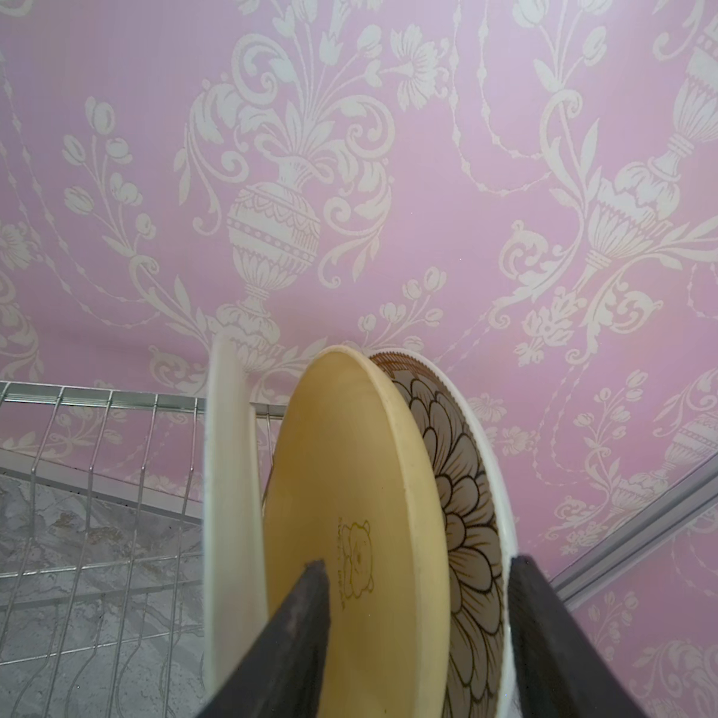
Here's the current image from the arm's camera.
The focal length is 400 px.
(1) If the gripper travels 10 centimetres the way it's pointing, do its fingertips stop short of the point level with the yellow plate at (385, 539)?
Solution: no
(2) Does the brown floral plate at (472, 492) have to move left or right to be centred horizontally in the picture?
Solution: left
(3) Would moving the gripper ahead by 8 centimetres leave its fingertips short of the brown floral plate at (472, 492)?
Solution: no
